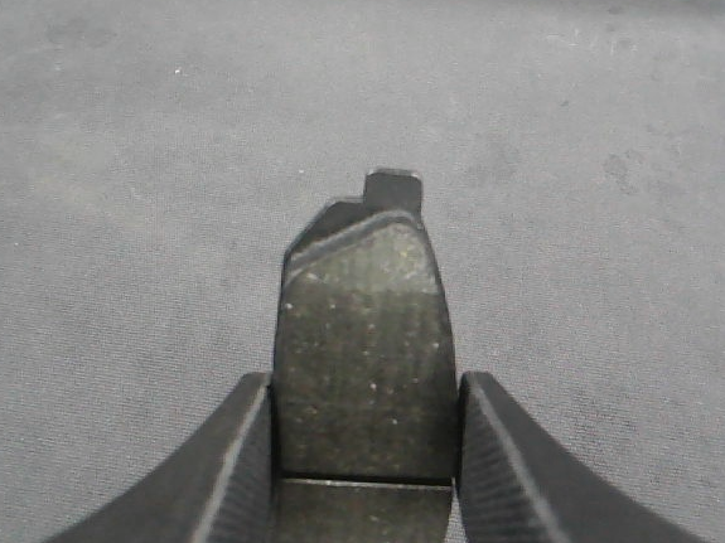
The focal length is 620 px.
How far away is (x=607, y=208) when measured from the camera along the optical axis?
0.511 meters

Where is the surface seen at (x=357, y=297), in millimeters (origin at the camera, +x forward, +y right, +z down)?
(118, -1, 5)

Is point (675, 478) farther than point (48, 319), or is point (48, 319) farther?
point (48, 319)

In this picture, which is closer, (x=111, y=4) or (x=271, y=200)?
(x=271, y=200)

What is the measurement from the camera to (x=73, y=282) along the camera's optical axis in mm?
487

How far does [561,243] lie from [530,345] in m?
0.095

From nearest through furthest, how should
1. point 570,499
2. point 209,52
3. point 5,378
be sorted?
1. point 570,499
2. point 5,378
3. point 209,52

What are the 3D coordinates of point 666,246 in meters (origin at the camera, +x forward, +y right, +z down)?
(0.492, 0.239, -0.020)

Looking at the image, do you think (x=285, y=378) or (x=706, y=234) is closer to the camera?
(x=285, y=378)

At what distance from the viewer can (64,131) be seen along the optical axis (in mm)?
568

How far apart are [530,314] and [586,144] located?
0.598 ft

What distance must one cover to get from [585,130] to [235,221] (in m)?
0.319

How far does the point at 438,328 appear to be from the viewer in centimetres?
11.8

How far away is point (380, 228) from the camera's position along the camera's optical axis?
122 mm

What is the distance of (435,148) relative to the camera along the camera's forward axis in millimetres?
550

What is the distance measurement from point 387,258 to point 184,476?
5.5 centimetres

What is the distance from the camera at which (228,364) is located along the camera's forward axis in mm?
450

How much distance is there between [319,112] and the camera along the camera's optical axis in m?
0.576

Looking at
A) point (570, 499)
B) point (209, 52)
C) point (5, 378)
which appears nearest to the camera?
point (570, 499)

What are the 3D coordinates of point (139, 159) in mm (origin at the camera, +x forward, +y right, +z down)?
(550, -196, -99)

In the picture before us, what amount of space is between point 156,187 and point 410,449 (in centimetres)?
46.7

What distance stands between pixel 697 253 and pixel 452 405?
1.454 ft

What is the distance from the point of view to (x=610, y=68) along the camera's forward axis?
0.597m
